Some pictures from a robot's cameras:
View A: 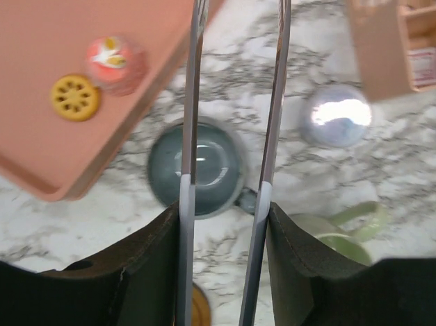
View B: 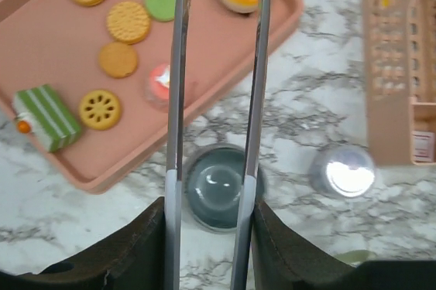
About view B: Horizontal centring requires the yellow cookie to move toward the right.
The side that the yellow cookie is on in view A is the left.
